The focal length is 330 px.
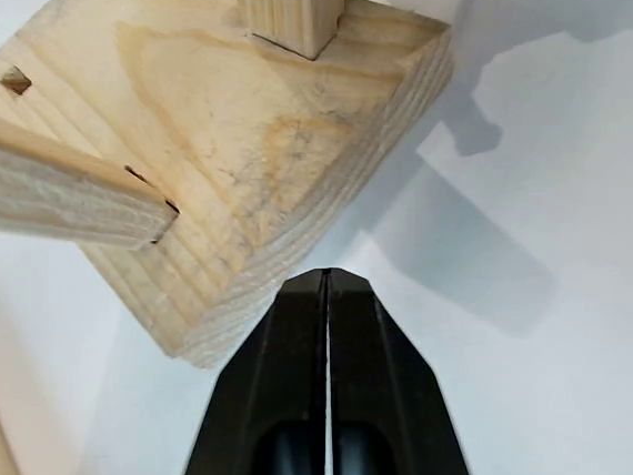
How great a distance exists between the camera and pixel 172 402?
4.84 inches

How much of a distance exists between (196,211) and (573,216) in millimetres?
129

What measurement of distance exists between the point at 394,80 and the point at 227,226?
0.253 feet

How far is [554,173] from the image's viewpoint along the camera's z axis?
0.12 meters

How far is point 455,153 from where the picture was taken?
13.0 centimetres

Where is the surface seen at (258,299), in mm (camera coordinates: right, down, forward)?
(-22, 23, 125)

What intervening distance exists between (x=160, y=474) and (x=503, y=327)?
0.422 feet

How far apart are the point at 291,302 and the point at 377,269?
0.181 ft

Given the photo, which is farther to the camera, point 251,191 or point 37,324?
point 37,324

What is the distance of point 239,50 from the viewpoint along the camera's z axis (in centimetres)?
14.1

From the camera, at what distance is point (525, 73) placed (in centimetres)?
13.4

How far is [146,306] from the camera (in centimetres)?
12.1

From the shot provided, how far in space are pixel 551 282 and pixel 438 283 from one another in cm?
3.4

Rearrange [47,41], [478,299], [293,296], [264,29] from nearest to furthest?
[293,296], [478,299], [264,29], [47,41]

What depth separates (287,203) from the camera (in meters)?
0.11

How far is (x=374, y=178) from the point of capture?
0.14m

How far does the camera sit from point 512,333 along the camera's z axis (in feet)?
0.34

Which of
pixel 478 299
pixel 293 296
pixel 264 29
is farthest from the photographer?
pixel 264 29

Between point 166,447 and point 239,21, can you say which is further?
point 239,21

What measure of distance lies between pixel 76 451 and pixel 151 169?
0.12 metres

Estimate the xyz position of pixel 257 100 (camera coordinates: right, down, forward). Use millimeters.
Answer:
(-22, -51, 130)

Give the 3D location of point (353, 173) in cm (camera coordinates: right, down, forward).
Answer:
(1.4, -2.4, 12.6)

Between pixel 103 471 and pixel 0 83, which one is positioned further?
pixel 0 83
